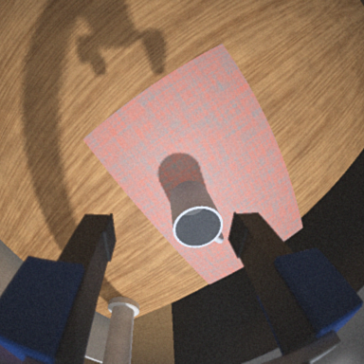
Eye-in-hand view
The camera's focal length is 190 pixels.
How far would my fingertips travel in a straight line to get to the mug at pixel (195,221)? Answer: 22.6 cm.
